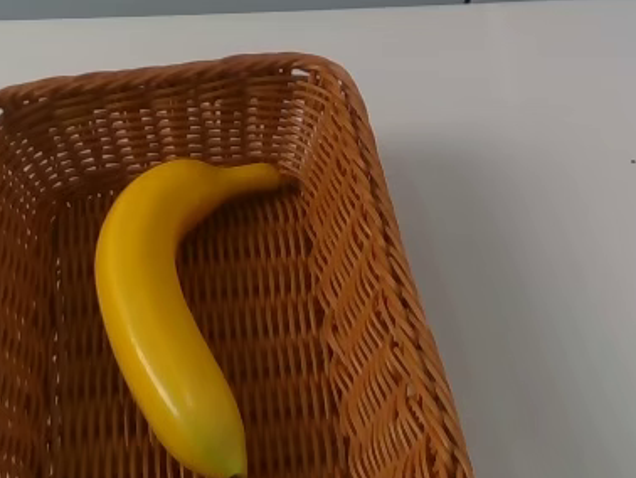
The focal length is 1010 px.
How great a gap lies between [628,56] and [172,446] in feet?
1.246

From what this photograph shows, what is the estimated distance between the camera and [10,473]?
39.6 cm

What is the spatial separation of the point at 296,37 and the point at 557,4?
6.51 inches

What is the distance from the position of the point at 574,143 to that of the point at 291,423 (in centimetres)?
24.0

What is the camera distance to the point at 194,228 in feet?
1.625

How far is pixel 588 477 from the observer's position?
16.68 inches

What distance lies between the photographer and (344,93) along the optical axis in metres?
0.500

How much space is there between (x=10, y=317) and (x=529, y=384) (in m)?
0.233

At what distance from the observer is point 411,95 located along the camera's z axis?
0.598 m

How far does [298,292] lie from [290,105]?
101 millimetres

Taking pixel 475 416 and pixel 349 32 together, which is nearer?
pixel 475 416

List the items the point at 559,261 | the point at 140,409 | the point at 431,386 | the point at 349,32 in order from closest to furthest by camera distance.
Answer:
1. the point at 431,386
2. the point at 140,409
3. the point at 559,261
4. the point at 349,32

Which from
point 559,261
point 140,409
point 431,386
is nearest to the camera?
point 431,386

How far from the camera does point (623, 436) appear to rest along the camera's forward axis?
0.437m

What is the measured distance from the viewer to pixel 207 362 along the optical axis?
0.404m

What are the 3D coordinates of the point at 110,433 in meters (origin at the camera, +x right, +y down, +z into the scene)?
(-0.089, 0.084, 0.430)

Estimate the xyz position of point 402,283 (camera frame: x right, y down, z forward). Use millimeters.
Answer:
(35, 18, 413)

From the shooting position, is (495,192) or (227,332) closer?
(227,332)

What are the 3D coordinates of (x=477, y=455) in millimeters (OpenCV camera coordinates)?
(68, 92, 431)

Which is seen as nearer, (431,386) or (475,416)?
(431,386)

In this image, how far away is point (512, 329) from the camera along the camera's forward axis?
0.478 m

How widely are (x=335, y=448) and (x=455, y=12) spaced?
0.335 meters

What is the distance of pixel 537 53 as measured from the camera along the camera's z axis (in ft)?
2.041
